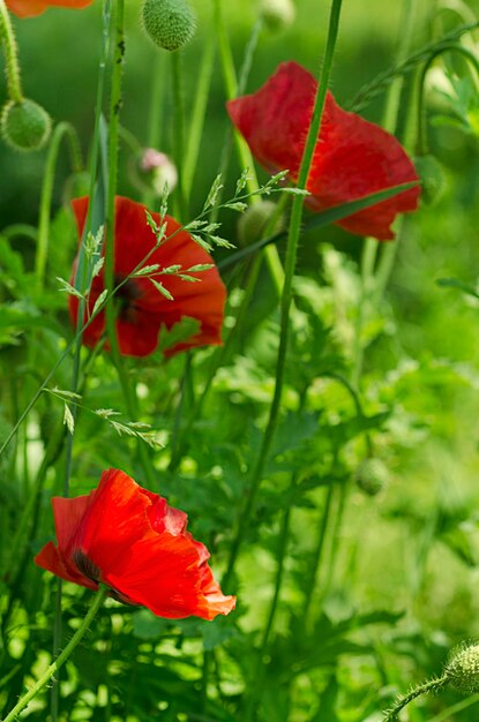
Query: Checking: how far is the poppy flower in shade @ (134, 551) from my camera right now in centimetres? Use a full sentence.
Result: The poppy flower in shade @ (134, 551) lies at roughly 63.2 cm from the camera.
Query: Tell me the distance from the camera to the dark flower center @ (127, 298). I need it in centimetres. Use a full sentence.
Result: From the lens, the dark flower center @ (127, 298) is about 75.3 cm away.
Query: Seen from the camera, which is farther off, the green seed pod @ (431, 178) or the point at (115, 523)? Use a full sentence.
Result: Of the green seed pod @ (431, 178) and the point at (115, 523), the one farther from the camera is the green seed pod @ (431, 178).
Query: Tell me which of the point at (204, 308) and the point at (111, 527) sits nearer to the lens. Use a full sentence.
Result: Comparing how far the point at (204, 308) and the point at (111, 527) are from the camera, the nearer is the point at (111, 527).
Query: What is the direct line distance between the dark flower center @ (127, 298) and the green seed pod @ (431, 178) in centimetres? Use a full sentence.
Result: The green seed pod @ (431, 178) lies at a distance from the dark flower center @ (127, 298) of about 15.1 cm.
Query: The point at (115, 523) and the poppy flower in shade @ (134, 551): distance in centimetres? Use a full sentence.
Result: A straight line from the point at (115, 523) to the poppy flower in shade @ (134, 551) would be 1.2 cm long.
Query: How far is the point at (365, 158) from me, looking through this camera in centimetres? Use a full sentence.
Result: Along the camera's viewing axis, the point at (365, 158) is 73.0 cm out.
